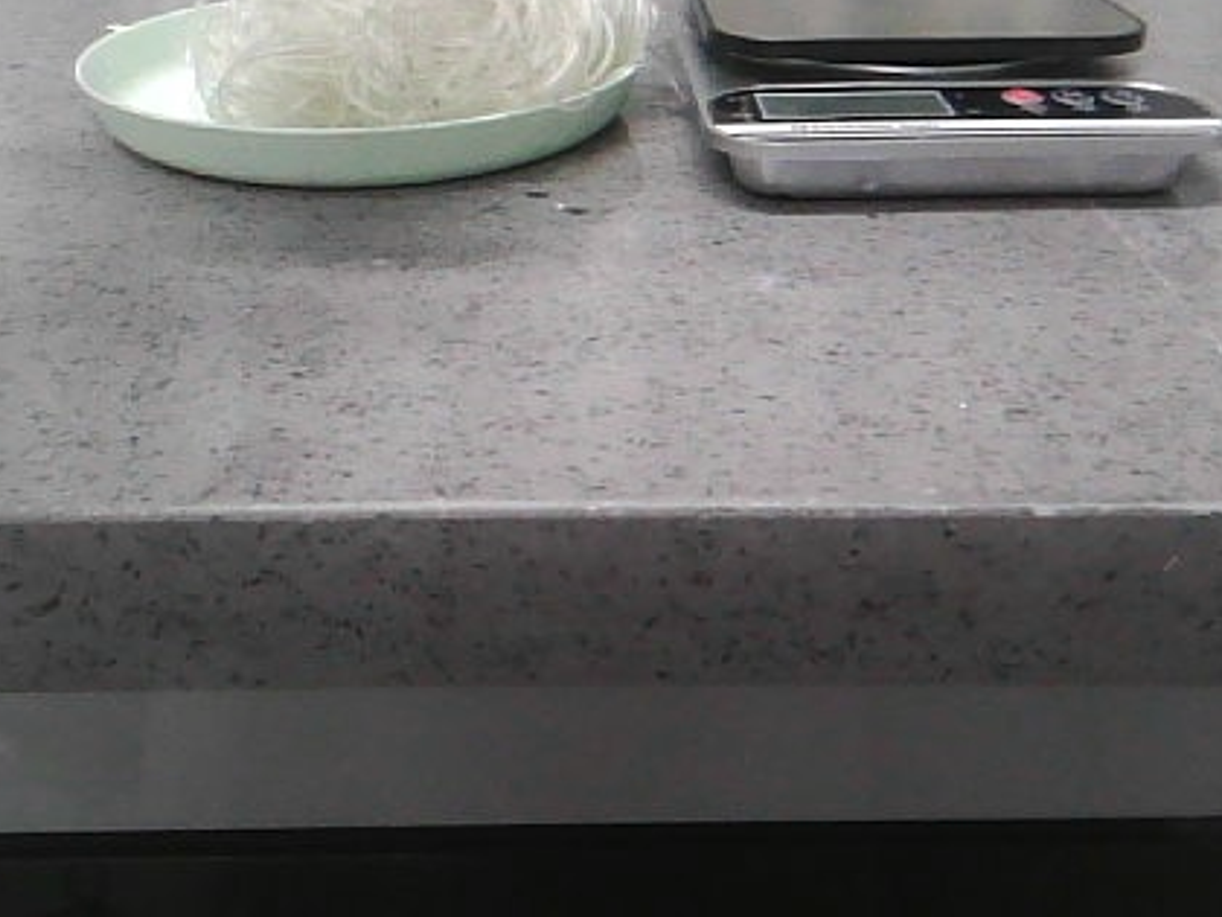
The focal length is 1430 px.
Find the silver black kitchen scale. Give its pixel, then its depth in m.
(920, 71), 0.432 m
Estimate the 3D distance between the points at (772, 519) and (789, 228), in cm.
14.8
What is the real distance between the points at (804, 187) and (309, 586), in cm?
18.7
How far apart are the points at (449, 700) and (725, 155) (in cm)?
16.8
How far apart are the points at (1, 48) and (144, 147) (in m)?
0.536
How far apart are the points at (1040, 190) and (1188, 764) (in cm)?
15.7
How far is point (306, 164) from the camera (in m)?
0.394
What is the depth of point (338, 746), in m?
0.300
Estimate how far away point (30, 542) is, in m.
0.260
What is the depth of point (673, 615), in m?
0.268
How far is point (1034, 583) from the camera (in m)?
0.266
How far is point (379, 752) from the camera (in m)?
0.301
